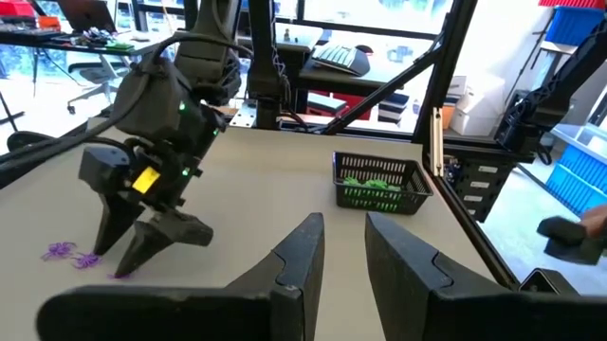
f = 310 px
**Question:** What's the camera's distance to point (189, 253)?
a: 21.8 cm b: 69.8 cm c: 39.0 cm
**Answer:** c

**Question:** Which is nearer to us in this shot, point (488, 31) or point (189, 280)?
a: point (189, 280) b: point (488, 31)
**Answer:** a

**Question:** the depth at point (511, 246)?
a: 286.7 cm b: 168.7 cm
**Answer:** b

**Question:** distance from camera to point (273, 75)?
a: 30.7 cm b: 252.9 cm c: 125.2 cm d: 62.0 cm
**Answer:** d

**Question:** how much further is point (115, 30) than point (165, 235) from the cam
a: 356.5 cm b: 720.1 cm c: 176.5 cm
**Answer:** c

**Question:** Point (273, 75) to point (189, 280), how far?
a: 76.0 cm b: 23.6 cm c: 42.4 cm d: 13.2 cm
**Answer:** c

